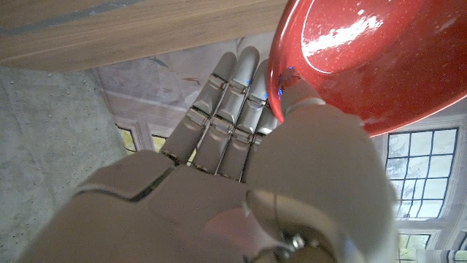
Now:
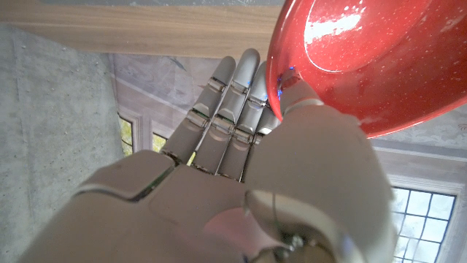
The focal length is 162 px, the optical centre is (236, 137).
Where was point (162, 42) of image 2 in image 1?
[136, 44]
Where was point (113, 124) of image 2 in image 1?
[115, 136]
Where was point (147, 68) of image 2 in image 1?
[131, 74]
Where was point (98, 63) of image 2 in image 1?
[86, 80]
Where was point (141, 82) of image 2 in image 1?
[129, 89]
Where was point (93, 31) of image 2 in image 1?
[69, 51]
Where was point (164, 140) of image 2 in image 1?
[164, 139]
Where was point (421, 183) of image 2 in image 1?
[421, 123]
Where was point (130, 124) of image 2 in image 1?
[129, 132]
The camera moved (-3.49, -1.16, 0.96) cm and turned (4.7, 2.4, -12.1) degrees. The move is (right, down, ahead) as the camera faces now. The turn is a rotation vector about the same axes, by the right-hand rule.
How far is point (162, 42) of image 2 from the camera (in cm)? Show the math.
In image 1: (136, 44)
Lens distortion: small, but non-square pixels can throw off triangulation
Depth ≈ 39.6 cm
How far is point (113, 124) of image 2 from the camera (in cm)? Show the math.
In image 1: (115, 136)
Lens distortion: small
With the camera's turn undone = (115, 136) rotated by (-4.7, -2.4, 12.1) degrees = (106, 123)
Disparity in x = 106 − 113 = -7 px, too small to triangulate
Depth ≈ 61.6 cm
